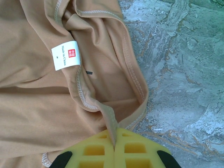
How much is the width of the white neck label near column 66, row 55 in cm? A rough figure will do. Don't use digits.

Three centimetres

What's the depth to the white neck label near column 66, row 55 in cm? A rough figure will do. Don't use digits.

Fourteen centimetres

